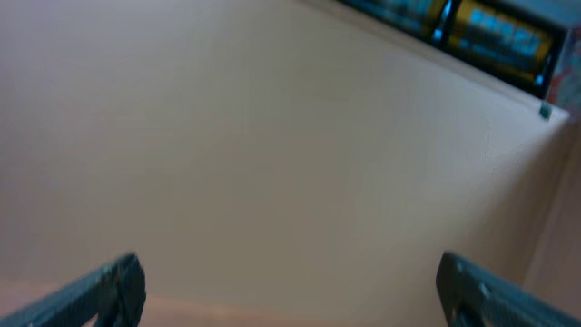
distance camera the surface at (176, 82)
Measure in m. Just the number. 0.620
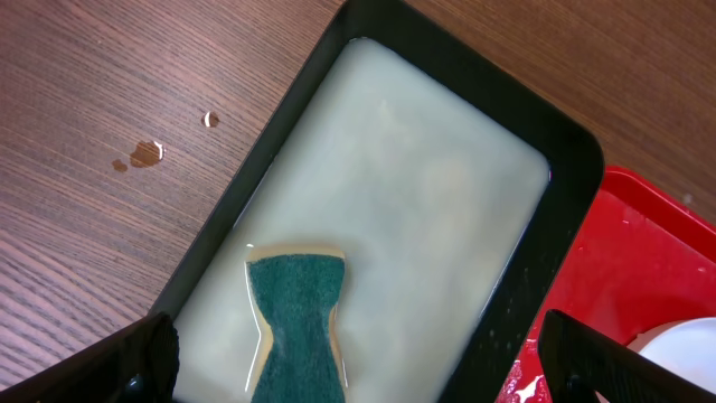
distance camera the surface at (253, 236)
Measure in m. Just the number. 0.222
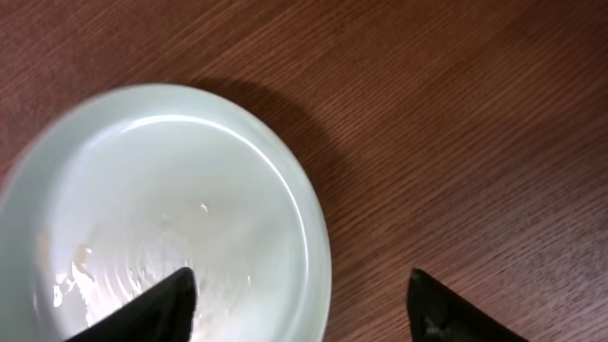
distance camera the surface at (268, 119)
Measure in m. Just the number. 0.175
